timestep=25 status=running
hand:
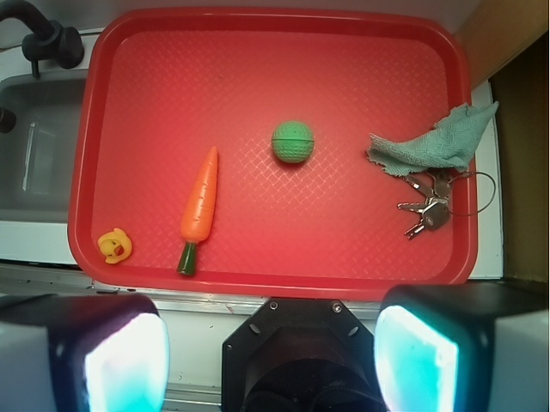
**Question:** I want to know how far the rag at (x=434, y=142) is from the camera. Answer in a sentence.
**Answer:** It's 27.7cm away.

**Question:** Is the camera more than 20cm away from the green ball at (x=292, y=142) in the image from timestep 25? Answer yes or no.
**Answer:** Yes.

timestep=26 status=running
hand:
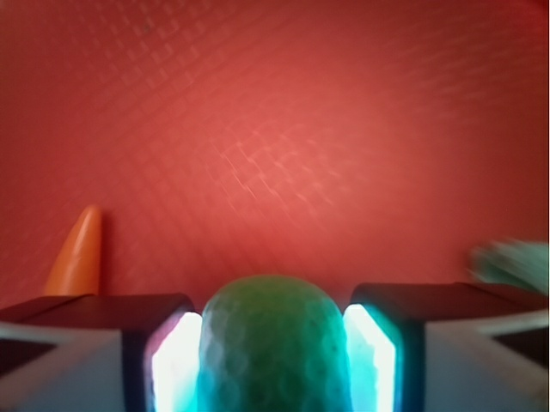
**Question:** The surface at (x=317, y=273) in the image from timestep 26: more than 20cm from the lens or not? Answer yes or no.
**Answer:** No.

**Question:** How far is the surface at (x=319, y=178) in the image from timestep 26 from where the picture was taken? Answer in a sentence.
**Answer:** I'd estimate 12.8cm.

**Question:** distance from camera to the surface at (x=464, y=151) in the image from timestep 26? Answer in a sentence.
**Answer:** It's 12.7cm away.

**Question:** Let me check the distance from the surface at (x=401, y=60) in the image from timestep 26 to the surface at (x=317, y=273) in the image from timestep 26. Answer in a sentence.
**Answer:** That's roughly 10.7cm.

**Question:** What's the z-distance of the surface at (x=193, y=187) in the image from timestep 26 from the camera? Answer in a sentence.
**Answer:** The surface at (x=193, y=187) in the image from timestep 26 sits about 13.0cm away.

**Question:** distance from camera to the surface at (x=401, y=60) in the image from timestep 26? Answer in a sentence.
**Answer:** Its depth is about 12.8cm.

